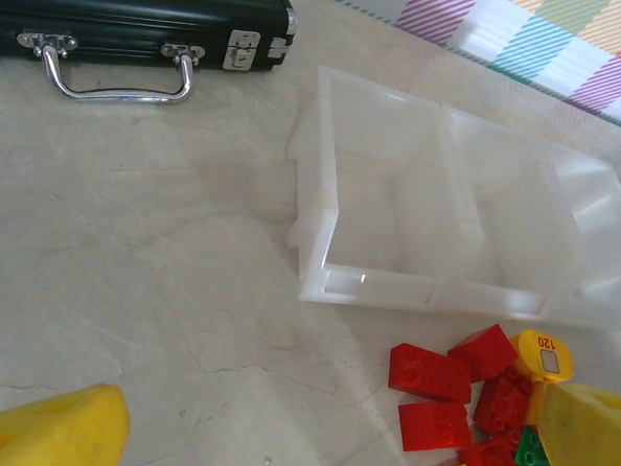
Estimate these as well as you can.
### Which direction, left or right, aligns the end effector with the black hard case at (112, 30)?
left

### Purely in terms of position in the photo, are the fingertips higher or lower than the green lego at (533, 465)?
higher

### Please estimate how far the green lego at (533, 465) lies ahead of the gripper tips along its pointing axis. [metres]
approx. 0.14 metres

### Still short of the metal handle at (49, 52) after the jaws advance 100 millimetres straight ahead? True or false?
true

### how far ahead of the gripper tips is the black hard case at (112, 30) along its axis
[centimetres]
approx. 28 centimetres

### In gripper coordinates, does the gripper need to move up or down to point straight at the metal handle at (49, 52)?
up

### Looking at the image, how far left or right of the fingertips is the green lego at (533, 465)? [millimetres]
156 millimetres to the right

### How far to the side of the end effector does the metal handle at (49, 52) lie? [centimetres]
20 centimetres to the left

